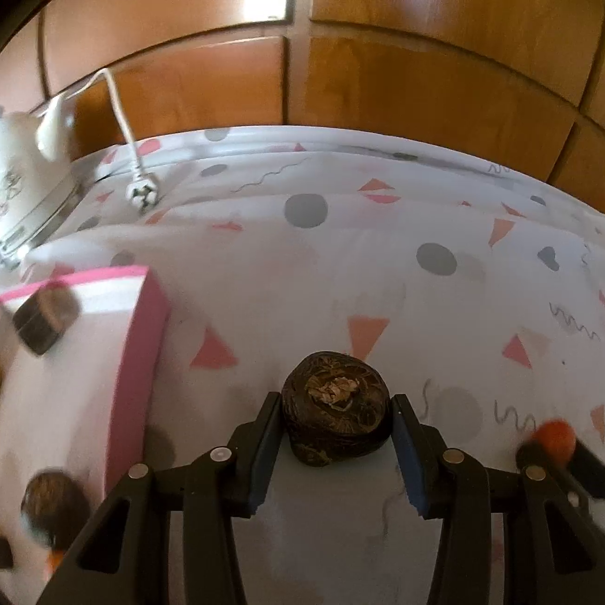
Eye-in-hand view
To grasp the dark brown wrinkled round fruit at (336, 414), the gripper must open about 4.2 centimeters.
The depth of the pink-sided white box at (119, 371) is 8.9 centimeters.
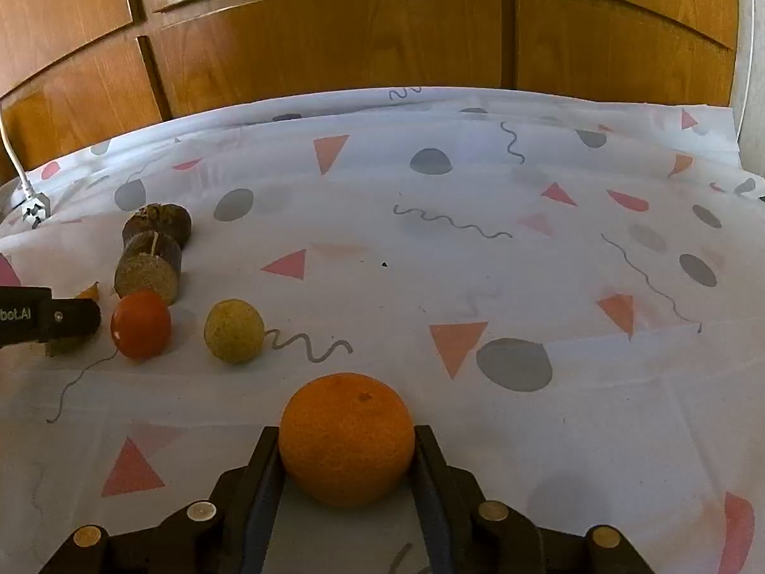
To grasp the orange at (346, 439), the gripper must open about 3.7 centimeters.
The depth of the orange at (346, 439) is 9.6 centimeters.
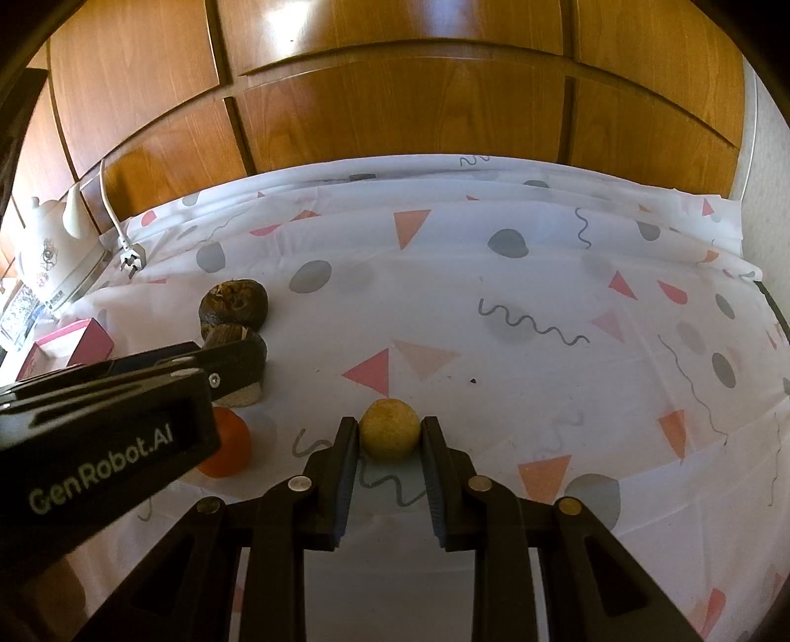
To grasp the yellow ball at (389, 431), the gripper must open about 2.2 centimeters.
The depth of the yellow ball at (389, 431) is 10.5 centimeters.
